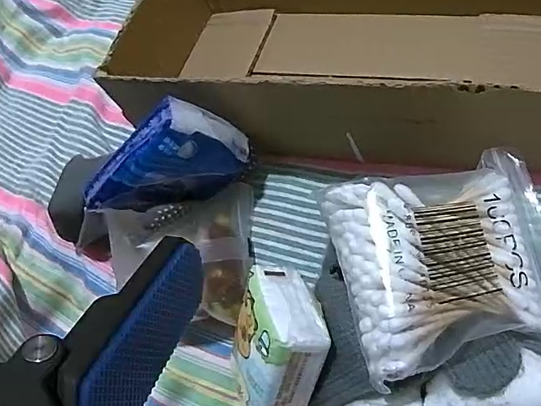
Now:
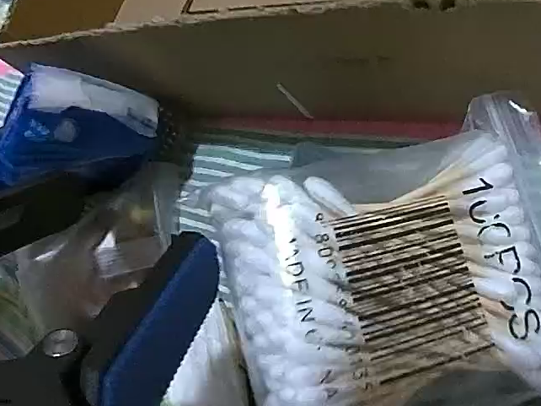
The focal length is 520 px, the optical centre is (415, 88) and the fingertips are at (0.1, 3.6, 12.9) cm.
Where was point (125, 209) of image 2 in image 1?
[212, 216]
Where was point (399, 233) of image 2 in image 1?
[448, 219]
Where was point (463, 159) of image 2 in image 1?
[480, 185]
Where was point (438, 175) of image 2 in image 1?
[466, 193]
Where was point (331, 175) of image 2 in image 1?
[409, 184]
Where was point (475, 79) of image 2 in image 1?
[486, 138]
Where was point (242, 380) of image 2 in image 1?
[325, 324]
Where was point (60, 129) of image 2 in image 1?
[183, 147]
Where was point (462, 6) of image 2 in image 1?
[488, 91]
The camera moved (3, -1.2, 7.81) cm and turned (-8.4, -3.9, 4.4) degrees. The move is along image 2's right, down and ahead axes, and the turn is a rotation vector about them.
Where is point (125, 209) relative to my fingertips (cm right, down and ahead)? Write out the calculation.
Same point in image 1: (212, 216)
Lens distortion: too large to triangulate
Depth ≈ 16.7 cm
Right of the camera ≈ -10.7 cm
Down from the camera ≈ 4.5 cm
From the fingertips = (right, down, depth) - fingertips = (-10.7, 4.5, 16.7) - (0.1, 3.6, 12.9) = (-10.8, 0.9, 3.8) cm
Between the fingers? no
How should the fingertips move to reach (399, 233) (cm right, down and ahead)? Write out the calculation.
Same point in image 1: (448, 219)
Lens distortion: small
Without the rotation = (448, 219) rotated by (8.4, 3.9, -4.4) degrees = (489, 137)
Disparity in y = 137 - 233 = -96 px
Pixels from centre = 137 - 88 = 49 px
Depth = (focal length · move down - pixels from centre · move ahead) / disparity = (520 · (-1.2) - 49 · 7.81) / (-96) = (-624 - 382.69) / (-96) = -1006.69 / (-96) = 10.5 cm
Right of the camera = (x - centre x) · depth / focal length = (399 - 415) · 10.5 / 520 = -0.3 cm
Down from the camera = (y - centre y) · depth / focal length = (233 - 88) · 10.5 / 520 = 2.9 cm
From the fingertips = (right, down, depth) - fingertips = (-0.3, 2.9, 10.5) - (0.1, 3.6, 12.9) = (-0.4, -0.7, -2.4) cm
Between the fingers? maybe
